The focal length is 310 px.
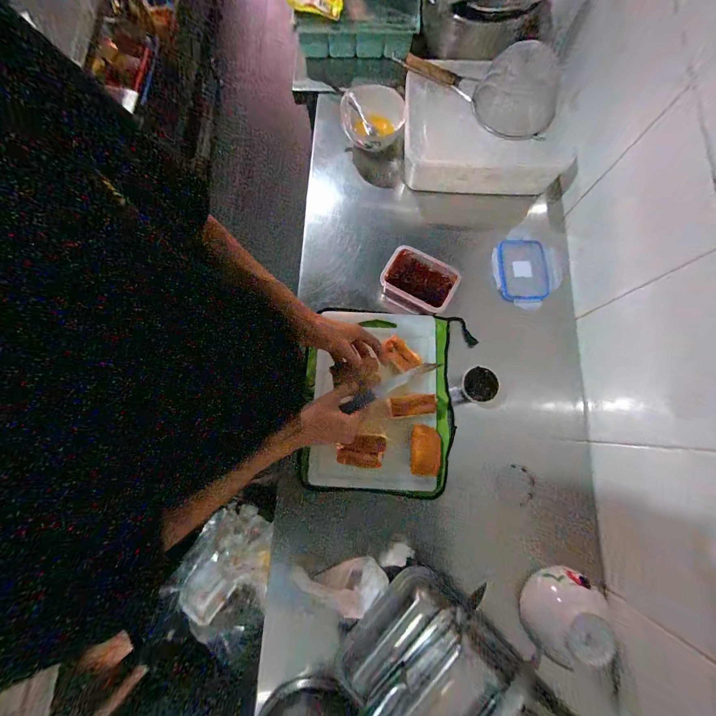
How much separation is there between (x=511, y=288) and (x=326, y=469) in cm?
54.5

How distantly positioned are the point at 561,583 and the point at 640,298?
0.66 m

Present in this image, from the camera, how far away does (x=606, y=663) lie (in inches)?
17.53

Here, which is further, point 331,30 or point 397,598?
point 331,30

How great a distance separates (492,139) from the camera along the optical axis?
669 mm

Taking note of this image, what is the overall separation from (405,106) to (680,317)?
2.531ft

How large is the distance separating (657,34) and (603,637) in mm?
1105

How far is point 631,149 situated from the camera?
1.896 feet

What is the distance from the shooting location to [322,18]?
29.93 inches

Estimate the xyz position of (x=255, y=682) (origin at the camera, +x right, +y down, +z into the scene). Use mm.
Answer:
(-224, 710, 667)

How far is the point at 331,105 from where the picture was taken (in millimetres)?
794

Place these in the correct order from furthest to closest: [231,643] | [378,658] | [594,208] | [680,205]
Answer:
[231,643] → [594,208] → [680,205] → [378,658]

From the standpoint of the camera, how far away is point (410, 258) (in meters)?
0.66

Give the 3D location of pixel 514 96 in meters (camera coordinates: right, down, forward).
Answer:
(0.341, -0.567, 0.663)

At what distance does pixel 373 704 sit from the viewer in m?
0.43

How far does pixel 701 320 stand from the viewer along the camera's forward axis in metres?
0.65

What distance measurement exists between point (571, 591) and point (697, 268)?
27.29 inches

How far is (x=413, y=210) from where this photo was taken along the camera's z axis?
0.75 meters

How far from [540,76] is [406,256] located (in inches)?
18.61

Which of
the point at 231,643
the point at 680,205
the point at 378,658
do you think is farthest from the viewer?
the point at 231,643

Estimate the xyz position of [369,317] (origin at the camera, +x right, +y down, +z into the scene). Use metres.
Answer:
(0.025, -0.088, 0.658)

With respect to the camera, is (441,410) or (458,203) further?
(458,203)

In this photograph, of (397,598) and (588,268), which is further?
(588,268)
